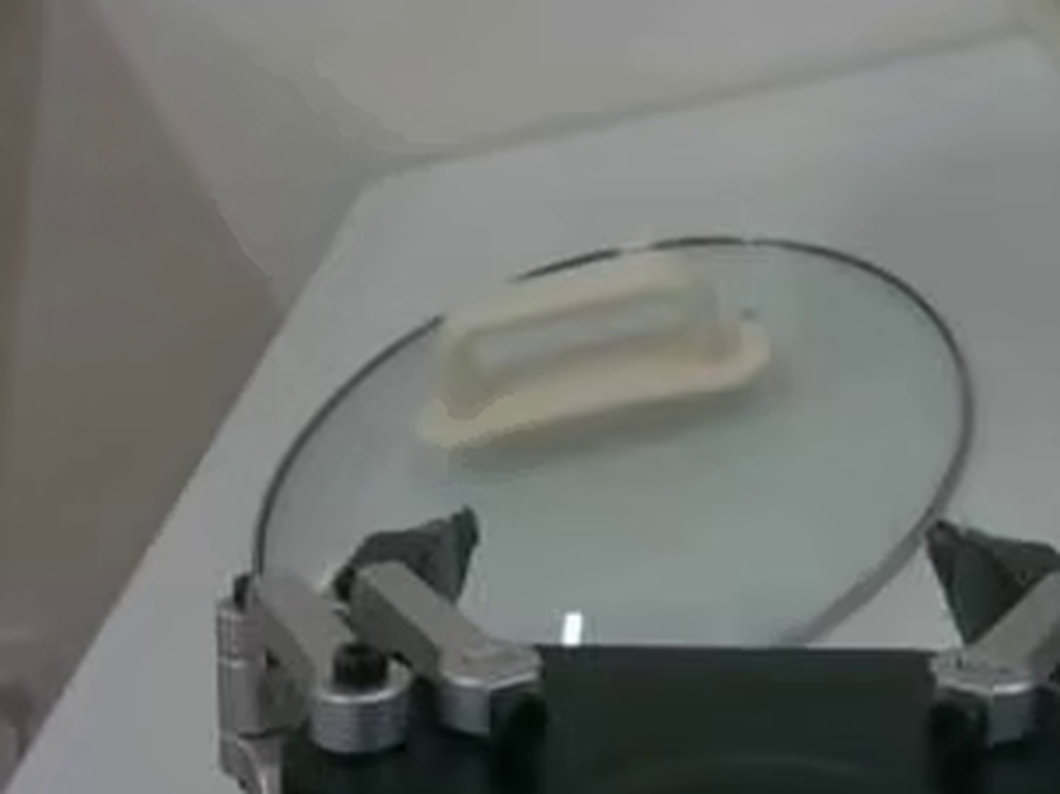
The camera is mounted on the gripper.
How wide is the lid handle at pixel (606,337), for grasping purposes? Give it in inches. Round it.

The true width of the lid handle at pixel (606,337) is 2 inches.

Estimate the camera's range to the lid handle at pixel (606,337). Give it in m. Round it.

From the lens, the lid handle at pixel (606,337) is about 0.44 meters away.

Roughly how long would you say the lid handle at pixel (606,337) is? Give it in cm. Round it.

The actual length of the lid handle at pixel (606,337) is close to 11 centimeters.

